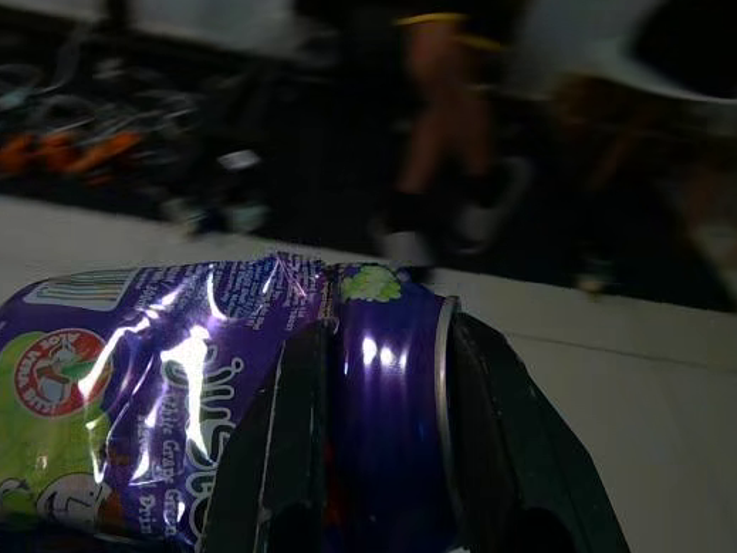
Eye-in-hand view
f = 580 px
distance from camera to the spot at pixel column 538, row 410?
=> approximately 8.0 cm
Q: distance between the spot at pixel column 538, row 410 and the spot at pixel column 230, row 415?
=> approximately 5.1 cm
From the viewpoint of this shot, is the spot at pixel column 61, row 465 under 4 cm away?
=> no
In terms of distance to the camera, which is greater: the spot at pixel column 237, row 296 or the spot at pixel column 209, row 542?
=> the spot at pixel column 237, row 296
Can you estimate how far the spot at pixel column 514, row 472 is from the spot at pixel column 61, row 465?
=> approximately 7.4 cm
